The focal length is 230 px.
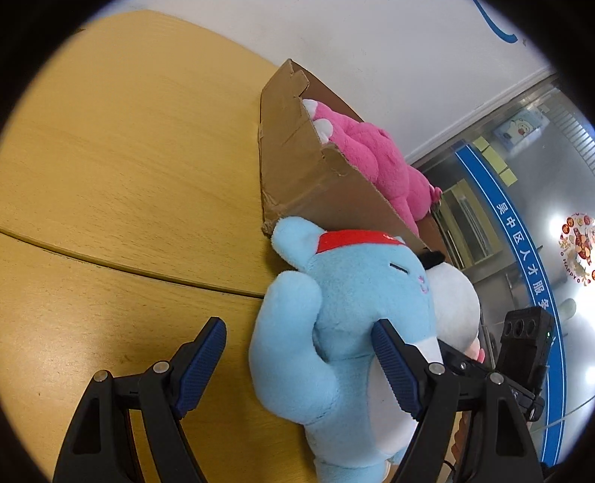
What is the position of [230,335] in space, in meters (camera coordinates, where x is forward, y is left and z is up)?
(0.117, 0.038, -0.052)

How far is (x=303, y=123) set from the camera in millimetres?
174

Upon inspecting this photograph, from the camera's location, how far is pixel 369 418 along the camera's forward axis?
0.088m

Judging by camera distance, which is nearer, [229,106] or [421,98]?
[229,106]

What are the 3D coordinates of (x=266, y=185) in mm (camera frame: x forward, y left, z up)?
(190, 26, 47)

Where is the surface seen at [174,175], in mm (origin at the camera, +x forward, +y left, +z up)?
(136, 83, 46)

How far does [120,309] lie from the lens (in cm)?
7.9

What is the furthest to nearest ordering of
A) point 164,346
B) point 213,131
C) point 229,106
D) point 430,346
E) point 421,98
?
point 421,98 → point 229,106 → point 213,131 → point 430,346 → point 164,346

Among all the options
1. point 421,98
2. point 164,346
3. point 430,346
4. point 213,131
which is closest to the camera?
point 164,346

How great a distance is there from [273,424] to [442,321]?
0.186 metres

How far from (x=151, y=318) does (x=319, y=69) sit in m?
0.847

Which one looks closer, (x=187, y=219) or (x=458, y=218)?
(x=187, y=219)

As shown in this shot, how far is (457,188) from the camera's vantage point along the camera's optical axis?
910 mm

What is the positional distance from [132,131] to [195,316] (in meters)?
0.138

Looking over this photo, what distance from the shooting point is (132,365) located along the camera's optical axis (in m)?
0.072

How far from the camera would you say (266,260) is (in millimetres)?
162

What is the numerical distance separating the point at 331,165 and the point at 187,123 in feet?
0.439

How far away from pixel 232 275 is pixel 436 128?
1.166m

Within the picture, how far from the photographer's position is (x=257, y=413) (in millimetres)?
100

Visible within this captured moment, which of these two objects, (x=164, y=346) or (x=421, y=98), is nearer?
(x=164, y=346)

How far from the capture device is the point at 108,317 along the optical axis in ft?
0.241

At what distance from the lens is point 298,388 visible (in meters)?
0.095

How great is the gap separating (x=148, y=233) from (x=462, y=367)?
227 mm
